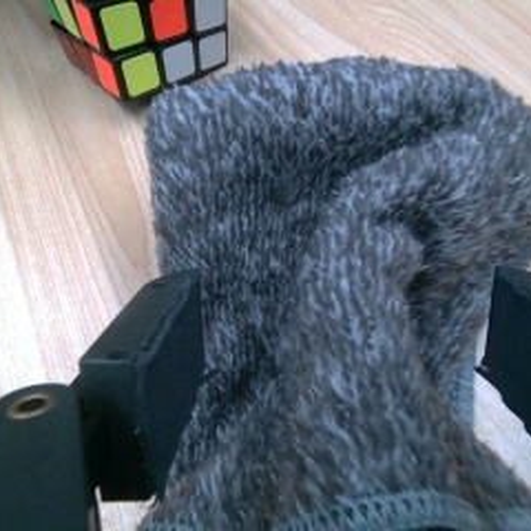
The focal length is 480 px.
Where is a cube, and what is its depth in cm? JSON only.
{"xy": [144, 45], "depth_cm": 17.6}
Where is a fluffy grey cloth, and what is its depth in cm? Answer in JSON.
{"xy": [423, 204], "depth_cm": 12.4}
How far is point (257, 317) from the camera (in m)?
0.12
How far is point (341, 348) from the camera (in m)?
0.09
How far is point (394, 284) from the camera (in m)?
0.10
